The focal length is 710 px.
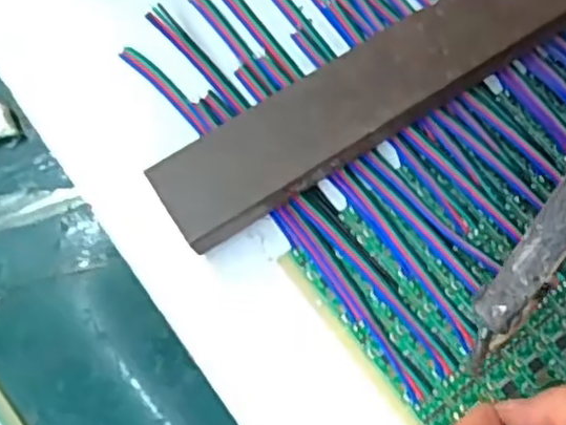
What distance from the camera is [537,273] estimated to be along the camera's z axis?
0.637 ft

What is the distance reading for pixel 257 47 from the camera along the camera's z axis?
0.852 ft

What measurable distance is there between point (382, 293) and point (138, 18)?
5.20 inches

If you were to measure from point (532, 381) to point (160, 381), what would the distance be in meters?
0.134

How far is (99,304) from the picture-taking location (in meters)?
0.278

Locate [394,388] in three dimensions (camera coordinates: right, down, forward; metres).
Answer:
(0.036, 0.057, 0.228)

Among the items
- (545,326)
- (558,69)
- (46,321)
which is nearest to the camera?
(545,326)

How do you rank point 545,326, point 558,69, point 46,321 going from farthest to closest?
1. point 46,321
2. point 558,69
3. point 545,326

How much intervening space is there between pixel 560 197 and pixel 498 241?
1.95 inches

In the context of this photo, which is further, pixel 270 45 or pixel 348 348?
pixel 270 45

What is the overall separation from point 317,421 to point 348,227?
65 mm

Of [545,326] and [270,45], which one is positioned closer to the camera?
[545,326]

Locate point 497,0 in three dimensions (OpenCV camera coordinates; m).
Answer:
(0.075, -0.074, 0.243)

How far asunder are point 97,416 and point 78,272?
0.175ft

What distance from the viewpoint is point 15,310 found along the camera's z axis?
11.01 inches

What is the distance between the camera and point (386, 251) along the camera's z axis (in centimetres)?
24.0

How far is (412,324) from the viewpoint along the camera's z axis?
0.765ft

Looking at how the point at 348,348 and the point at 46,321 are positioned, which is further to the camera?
the point at 46,321

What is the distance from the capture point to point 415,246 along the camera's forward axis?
239 mm

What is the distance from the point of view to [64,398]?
10.67 inches

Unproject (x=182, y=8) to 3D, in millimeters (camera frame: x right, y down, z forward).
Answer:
(-35, -73, 264)

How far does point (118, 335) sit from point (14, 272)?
0.046 metres

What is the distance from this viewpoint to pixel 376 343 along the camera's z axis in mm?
233
